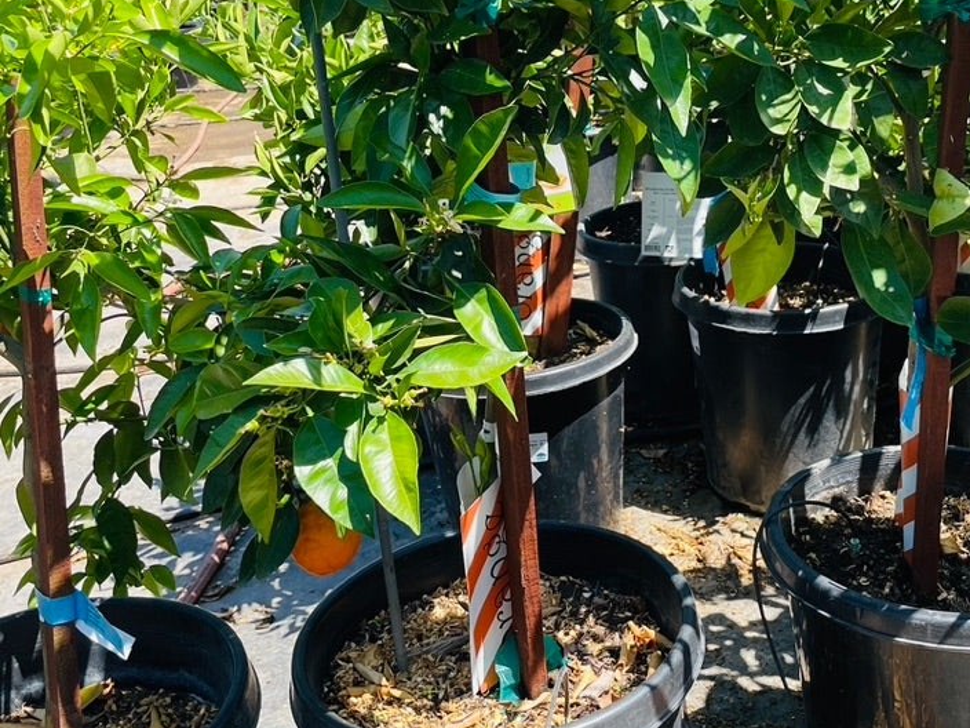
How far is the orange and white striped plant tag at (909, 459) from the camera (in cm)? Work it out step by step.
Opposite edges: (915, 341), (903, 553)
Actual size ≈ 31.1 cm
Size in pixels = sqrt((915 - 903)^2 + (553 - 341)^2) = 212 px
Focal length ≈ 1130 px
Depth = focal length * actual size / size in pixels = 1130 * 31.1 / 212 = 165.8 cm
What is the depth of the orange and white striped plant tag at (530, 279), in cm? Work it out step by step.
Opposite edges: (530, 234), (530, 339)
Actual size ≈ 23.1 cm
Size in pixels = 339 - 234 = 105 px
Depth = focal length * actual size / size in pixels = 1130 * 23.1 / 105 = 248.6 cm
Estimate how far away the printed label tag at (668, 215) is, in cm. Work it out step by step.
Opposite edges: (665, 173), (665, 260)
Actual size ≈ 21.5 cm
Size in pixels = 260 - 173 = 87 px
Depth = focal length * actual size / size in pixels = 1130 * 21.5 / 87 = 279.3 cm
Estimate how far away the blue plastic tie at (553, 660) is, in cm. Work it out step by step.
Opposite edges: (495, 663), (567, 663)
Actual size ≈ 9.3 cm
Size in pixels = 567 - 495 = 72 px
Depth = focal length * actual size / size in pixels = 1130 * 9.3 / 72 = 146.0 cm
